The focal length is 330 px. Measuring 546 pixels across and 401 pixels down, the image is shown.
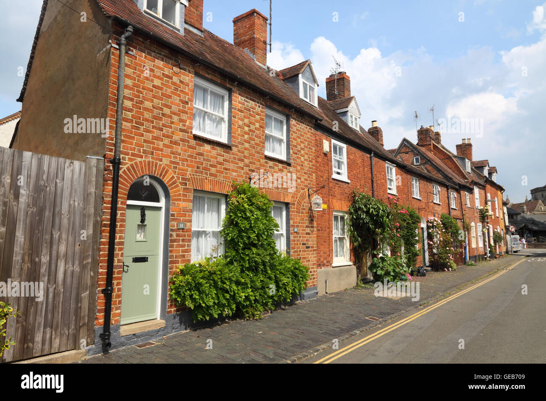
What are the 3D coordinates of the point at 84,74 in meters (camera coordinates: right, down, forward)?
(-4.00, -2.69, 7.04)

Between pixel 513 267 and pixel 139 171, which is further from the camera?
pixel 513 267

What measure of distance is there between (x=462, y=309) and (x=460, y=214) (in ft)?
65.2

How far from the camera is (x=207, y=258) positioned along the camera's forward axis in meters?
7.33

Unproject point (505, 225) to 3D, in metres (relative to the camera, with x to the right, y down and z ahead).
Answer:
(28.47, 3.12, 40.69)

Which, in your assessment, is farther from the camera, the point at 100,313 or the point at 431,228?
the point at 431,228

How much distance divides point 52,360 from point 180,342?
1987mm

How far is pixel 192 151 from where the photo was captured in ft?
24.3

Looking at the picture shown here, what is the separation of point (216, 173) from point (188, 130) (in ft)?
3.87

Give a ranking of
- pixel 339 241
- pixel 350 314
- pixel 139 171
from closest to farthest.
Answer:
pixel 139 171 < pixel 350 314 < pixel 339 241

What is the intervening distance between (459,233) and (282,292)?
18647 mm

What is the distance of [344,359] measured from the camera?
5562mm

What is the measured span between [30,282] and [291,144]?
757 cm

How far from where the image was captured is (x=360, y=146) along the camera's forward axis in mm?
14750

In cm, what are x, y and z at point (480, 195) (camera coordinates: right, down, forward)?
(2015, -51, 3225)

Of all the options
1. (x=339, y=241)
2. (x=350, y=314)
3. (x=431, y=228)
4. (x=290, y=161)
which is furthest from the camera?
(x=431, y=228)

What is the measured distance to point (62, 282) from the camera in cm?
532

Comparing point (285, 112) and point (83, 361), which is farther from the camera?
point (285, 112)

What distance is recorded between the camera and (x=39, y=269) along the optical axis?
512 centimetres

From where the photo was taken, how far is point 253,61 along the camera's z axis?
1232 centimetres

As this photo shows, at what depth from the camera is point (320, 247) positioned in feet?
38.3

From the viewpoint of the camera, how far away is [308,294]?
1047 centimetres

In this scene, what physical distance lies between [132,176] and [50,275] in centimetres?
210
